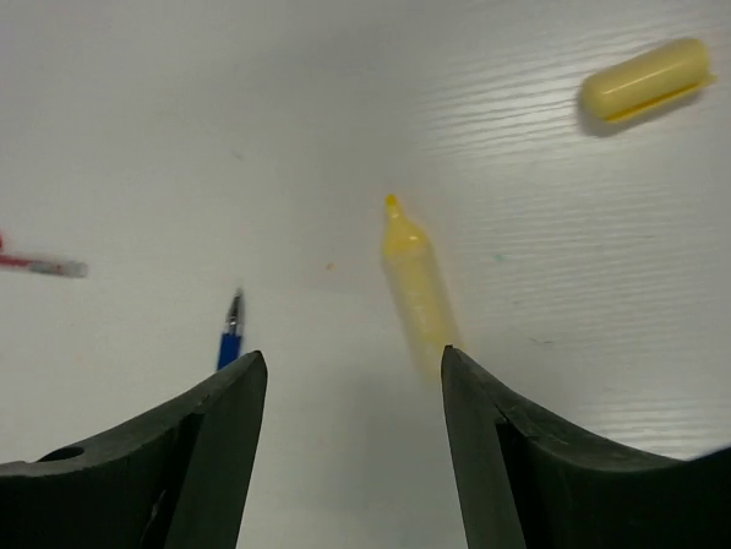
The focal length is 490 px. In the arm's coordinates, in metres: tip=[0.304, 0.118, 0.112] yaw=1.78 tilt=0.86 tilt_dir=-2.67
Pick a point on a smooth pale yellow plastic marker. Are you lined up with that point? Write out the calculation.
Smooth pale yellow plastic marker: pixel (412, 268)
Going straight down, the gripper lands at: (412, 327)
Offset right in the picture ~ 0.002 m
Offset up in the picture ~ 0.027 m
Picture right, in the arm's axes = (cos(yaw), sin(yaw)) = (cos(1.78), sin(1.78)) = (-0.208, 0.978)
Picture up, in the arm's axes = (-sin(yaw), cos(yaw)) = (-0.978, -0.208)
Move = offset right * picture right + offset up * picture up = 0.002 * (-0.208, 0.978) + 0.027 * (-0.978, -0.208) = (-0.027, -0.004) m
New position = tip + move = (0.304, 0.118) + (-0.027, -0.004) = (0.277, 0.114) m
Length of the move = sqrt((-0.027)**2 + (-0.004)**2) = 0.027 m
Lined up (within 0.02 m)? 0.027 >= 0.02, so no
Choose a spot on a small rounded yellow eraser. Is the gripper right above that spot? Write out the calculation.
Small rounded yellow eraser: pixel (665, 74)
Going straight down, the gripper lands at: (412, 327)
Offset right in the picture ~ 0.101 m
Offset up in the picture ~ 0.100 m
Picture right, in the arm's axes = (cos(yaw), sin(yaw)) = (cos(1.78), sin(1.78)) = (-0.208, 0.978)
Picture up, in the arm's axes = (-sin(yaw), cos(yaw)) = (-0.978, -0.208)
Move = offset right * picture right + offset up * picture up = 0.101 * (-0.208, 0.978) + 0.100 * (-0.978, -0.208) = (-0.119, 0.078) m
New position = tip + move = (0.304, 0.118) + (-0.119, 0.078) = (0.185, 0.196) m
Length of the move = sqrt((-0.119)**2 + 0.078**2) = 0.142 m
Lined up (within 0.02 m)? 0.142 >= 0.02, so no
